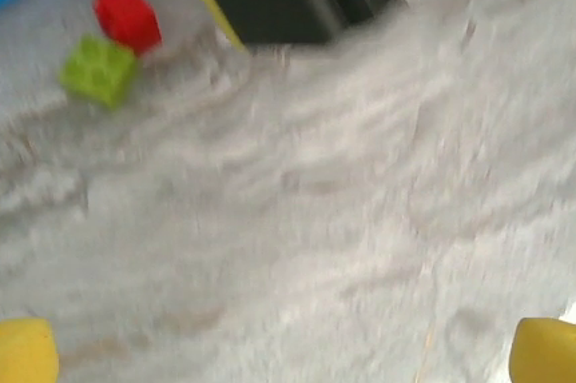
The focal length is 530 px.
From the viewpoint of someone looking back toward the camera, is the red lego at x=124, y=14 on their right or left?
Right

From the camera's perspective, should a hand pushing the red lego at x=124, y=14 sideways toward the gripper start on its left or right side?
Left

